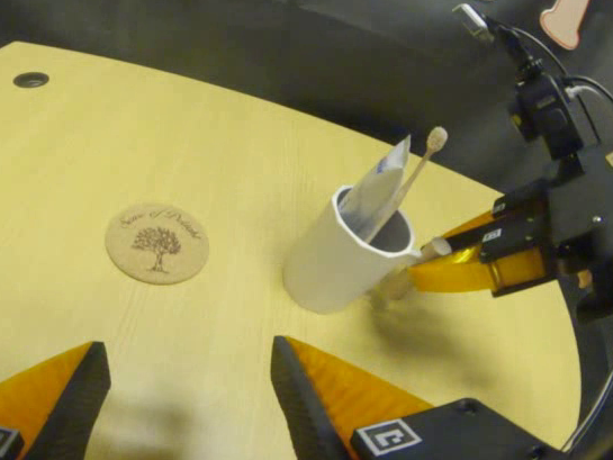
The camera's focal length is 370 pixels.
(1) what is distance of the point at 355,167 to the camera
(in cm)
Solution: 62.0 centimeters, roughly.
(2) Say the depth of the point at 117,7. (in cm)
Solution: I'd estimate 55.0 centimeters.
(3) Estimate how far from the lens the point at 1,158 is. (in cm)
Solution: 28.5 centimeters, roughly.
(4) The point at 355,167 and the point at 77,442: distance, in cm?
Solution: That's roughly 59.8 centimeters.
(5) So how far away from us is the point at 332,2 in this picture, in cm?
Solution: Roughly 58.7 centimeters from the viewpoint.
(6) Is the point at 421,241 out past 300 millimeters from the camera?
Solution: yep
